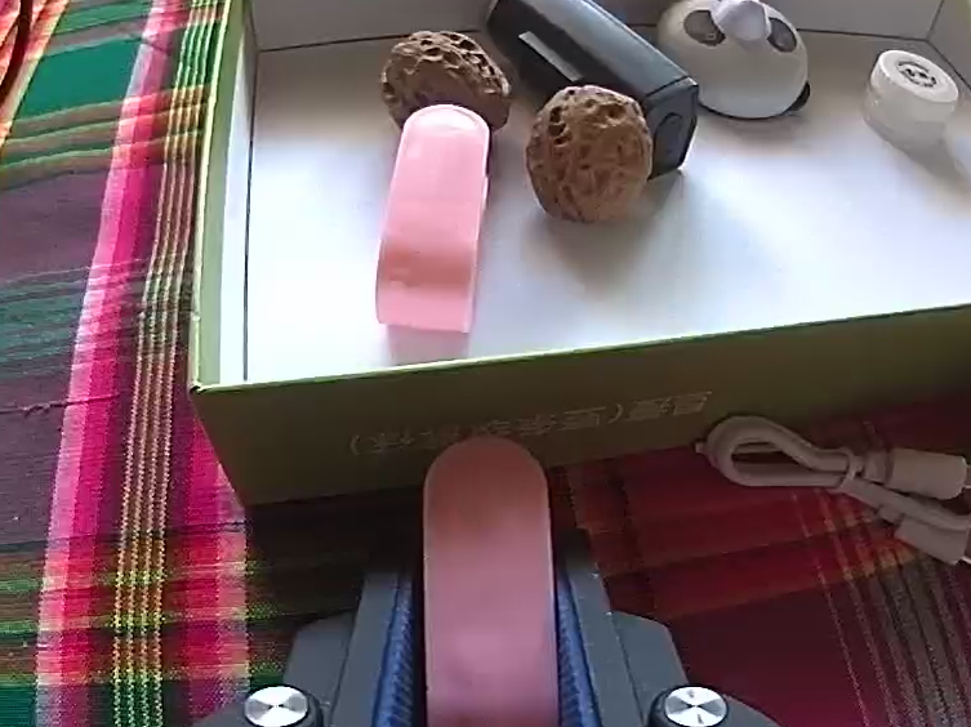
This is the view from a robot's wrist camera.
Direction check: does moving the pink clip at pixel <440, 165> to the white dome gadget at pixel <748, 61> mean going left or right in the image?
right
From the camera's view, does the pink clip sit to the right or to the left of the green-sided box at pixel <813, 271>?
left
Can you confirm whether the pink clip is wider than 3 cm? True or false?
False
